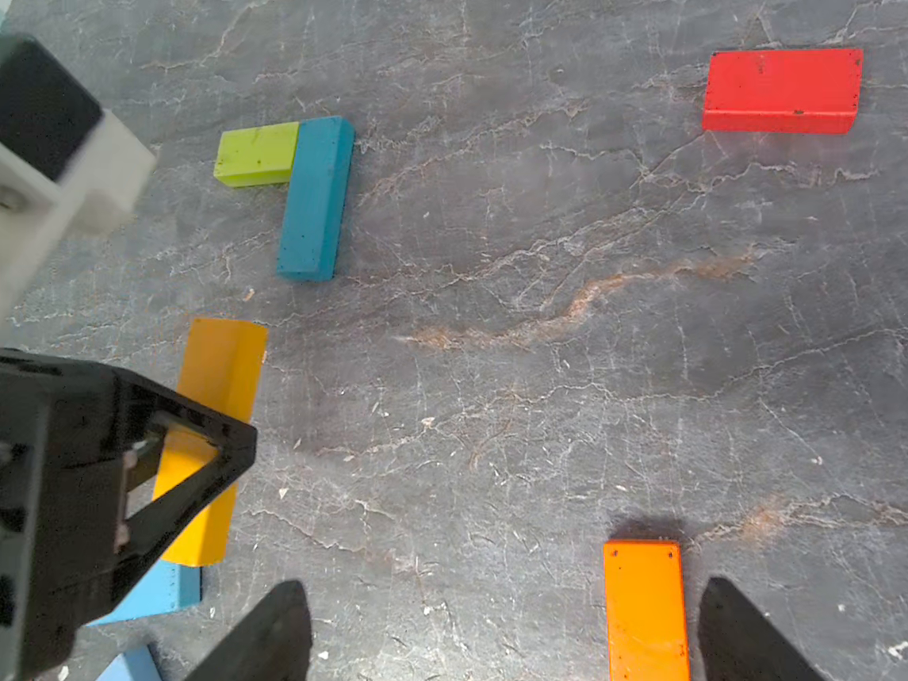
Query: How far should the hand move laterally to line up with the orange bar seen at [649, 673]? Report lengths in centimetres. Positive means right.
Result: 5.3
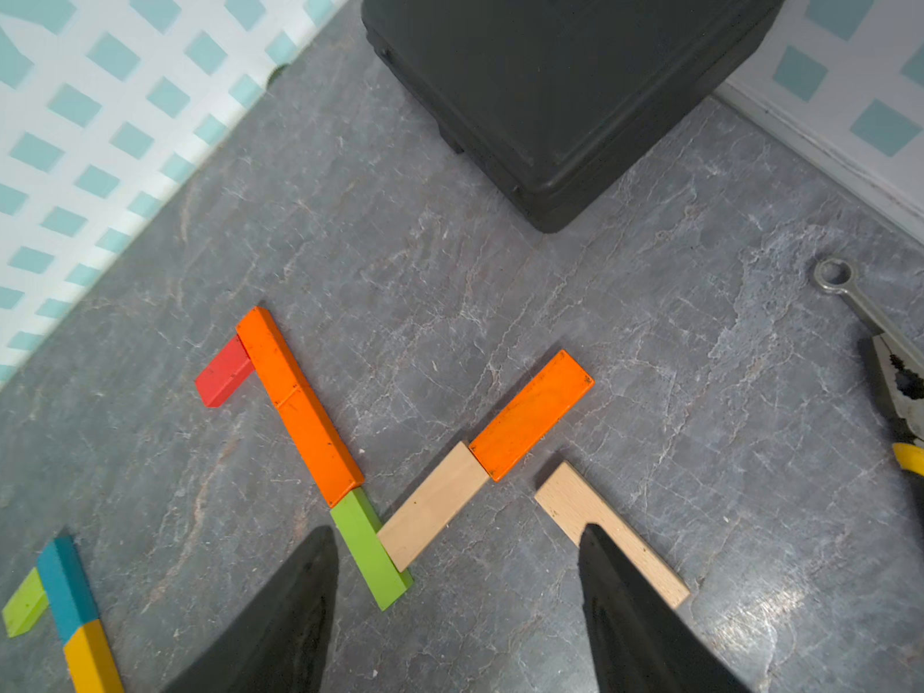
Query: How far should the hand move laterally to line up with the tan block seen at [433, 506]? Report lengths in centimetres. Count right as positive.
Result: -2.0
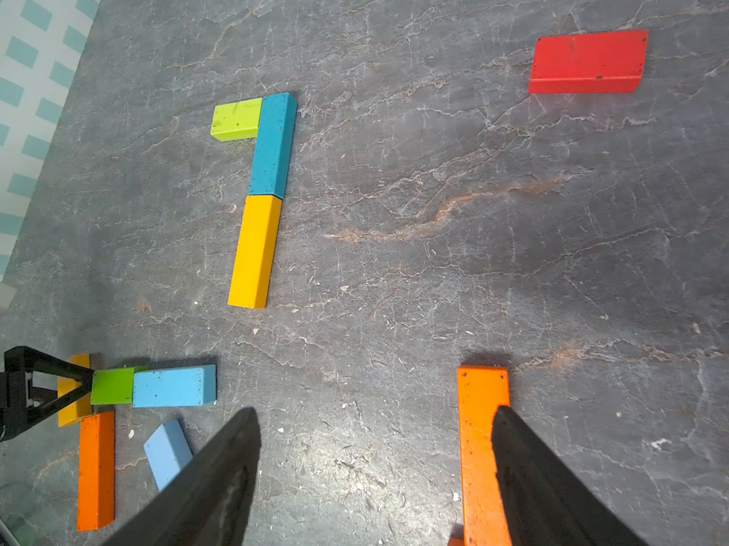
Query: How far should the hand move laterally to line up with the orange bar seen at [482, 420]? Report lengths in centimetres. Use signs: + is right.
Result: 6.1
